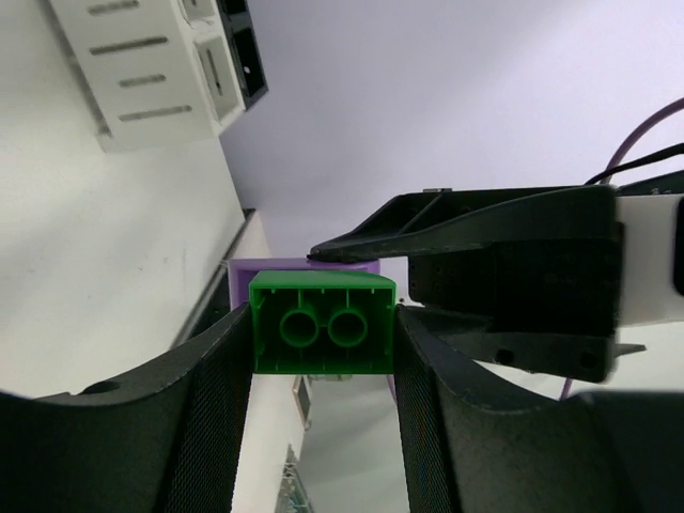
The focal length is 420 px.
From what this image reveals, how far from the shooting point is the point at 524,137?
72.1cm

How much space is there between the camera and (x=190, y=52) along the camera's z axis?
382 mm

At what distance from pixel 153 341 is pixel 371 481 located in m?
1.482

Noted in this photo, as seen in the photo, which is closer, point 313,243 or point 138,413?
point 138,413

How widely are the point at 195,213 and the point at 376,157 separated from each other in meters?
0.340

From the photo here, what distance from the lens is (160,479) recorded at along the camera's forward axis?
70 mm

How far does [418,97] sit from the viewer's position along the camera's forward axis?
0.700 metres

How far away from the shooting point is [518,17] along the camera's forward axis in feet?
2.020

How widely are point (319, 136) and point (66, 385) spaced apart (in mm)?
549

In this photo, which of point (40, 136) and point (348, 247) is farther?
point (40, 136)

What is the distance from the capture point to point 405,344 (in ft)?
0.370

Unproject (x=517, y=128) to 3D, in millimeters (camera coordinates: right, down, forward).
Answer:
(304, -224, 714)

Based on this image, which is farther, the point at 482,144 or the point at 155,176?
the point at 482,144

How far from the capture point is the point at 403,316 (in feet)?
0.418

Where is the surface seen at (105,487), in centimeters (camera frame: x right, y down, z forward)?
(-3.3, 3.2, 5.9)

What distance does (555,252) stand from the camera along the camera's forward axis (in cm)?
18.3

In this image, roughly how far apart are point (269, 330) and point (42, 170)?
0.348 meters
